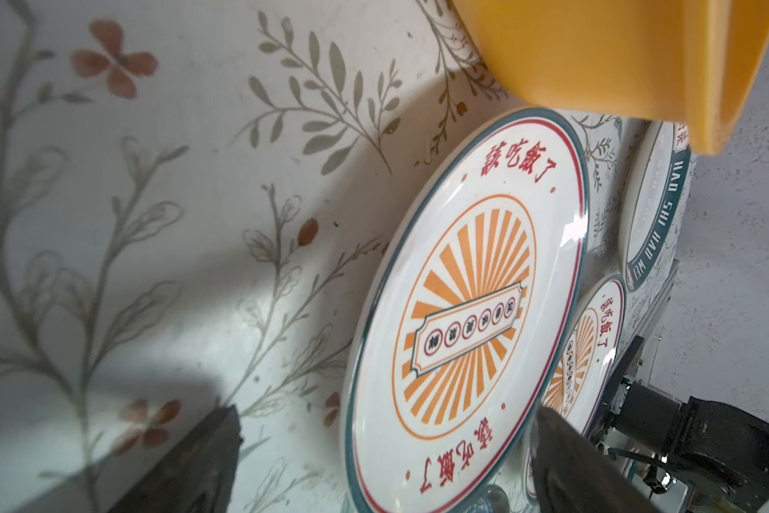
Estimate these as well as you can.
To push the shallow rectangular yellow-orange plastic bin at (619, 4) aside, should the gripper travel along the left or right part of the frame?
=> right
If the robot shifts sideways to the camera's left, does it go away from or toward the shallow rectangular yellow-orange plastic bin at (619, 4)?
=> away from
